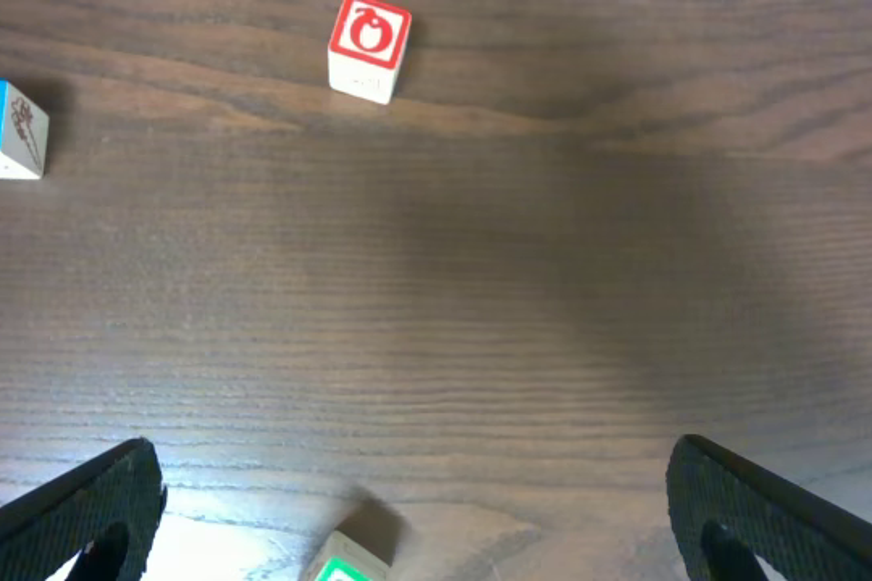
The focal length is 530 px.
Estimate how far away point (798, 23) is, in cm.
28.4
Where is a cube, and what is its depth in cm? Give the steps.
Location: (367, 33)
Edges: (331, 38), (402, 59)
Span in the image = √((402 − 331)² + (59 − 38)²) = 74 px
True span ≈ 3.1 cm
Distance from the camera = focal length × true span ÷ span in the image = 530 × 3.1 ÷ 74 = 22.2 cm
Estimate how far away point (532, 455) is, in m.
0.233
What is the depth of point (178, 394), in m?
0.220
